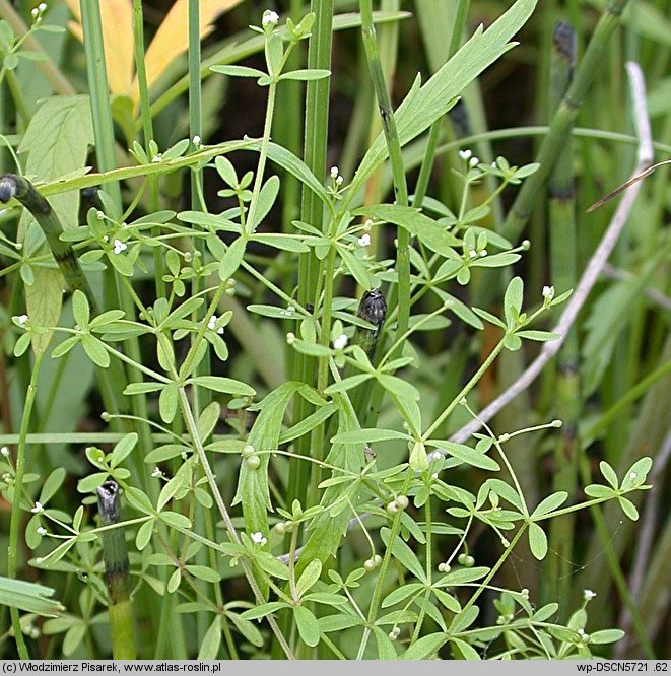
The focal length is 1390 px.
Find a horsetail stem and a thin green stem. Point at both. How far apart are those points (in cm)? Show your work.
Horsetail stem: pixel (568, 347), depth ≈ 42.1 cm
Thin green stem: pixel (16, 498), depth ≈ 30.7 cm
Gap in the image plane ≈ 14.4 cm
Depth gap = 42.1 - 30.7 = 11.4 cm
Straight-line distance = sqrt(gap in the image plane^2 + depth gap^2) = sqrt(14.4^2 + 11.4^2) = 18.4 cm
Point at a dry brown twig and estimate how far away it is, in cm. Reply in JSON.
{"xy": [591, 265], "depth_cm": 40.7}
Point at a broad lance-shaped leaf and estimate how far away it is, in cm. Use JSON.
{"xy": [51, 162], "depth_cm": 32.9}
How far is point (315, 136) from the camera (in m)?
0.310
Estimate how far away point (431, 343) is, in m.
0.547
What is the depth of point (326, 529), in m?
0.290
